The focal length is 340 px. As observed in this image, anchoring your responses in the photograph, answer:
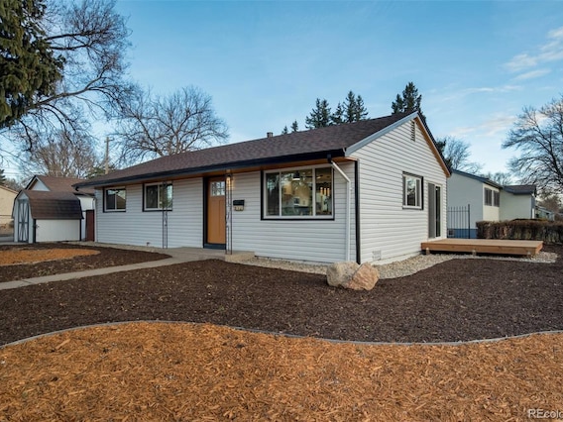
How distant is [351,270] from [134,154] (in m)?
29.2

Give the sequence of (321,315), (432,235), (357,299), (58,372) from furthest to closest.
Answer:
1. (432,235)
2. (357,299)
3. (321,315)
4. (58,372)

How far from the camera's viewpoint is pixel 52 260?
29.8 feet

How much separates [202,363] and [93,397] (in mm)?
809

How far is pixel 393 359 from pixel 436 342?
729 millimetres

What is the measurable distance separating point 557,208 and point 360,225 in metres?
54.4

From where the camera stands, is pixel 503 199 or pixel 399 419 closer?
pixel 399 419

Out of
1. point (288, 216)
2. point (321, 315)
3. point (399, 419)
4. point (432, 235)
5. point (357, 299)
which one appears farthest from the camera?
point (432, 235)

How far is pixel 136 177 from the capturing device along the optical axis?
458 inches

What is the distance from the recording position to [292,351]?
3039 millimetres

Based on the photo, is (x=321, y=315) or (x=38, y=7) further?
(x=38, y=7)

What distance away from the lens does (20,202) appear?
15.1 m

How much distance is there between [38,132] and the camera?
12.1 metres

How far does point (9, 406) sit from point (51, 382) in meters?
0.31

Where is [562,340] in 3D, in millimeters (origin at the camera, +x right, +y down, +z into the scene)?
(2792, 1286, 3410)

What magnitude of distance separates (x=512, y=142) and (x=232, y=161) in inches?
1068

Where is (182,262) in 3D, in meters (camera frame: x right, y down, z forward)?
(-2.55, 1.32, 8.68)

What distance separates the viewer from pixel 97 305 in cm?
463

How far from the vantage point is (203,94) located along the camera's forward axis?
32681mm

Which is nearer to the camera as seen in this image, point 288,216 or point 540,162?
point 288,216

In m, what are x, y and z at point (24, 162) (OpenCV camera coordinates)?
(-9.96, -1.86, 12.89)

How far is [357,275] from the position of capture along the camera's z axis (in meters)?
5.62

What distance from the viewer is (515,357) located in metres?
2.99
